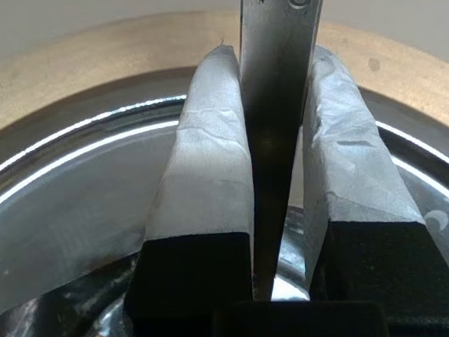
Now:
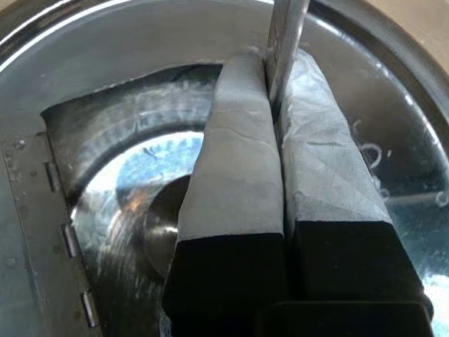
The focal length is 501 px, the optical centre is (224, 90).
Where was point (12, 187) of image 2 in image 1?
out of view
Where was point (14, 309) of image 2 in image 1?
out of view
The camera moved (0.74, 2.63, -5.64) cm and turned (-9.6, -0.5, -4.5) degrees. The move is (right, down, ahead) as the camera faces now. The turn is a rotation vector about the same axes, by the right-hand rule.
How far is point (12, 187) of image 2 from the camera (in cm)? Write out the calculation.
Same point in image 1: out of view, so can't triangulate
Depth by eye ≈ 18.1 cm
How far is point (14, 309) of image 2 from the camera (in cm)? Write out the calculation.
Same point in image 1: out of view, so can't triangulate
Depth by eye ≈ 16.3 cm
